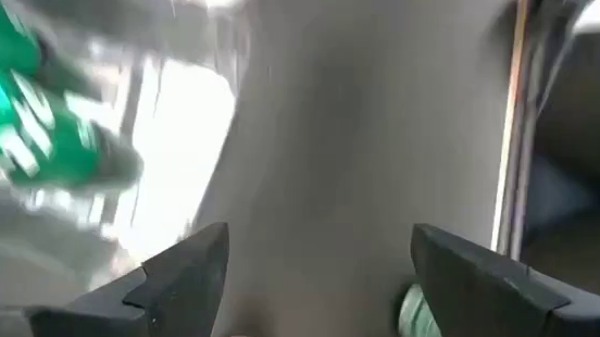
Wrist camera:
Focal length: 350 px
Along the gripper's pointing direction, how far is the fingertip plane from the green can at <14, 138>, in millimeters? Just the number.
74
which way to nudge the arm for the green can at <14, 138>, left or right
left
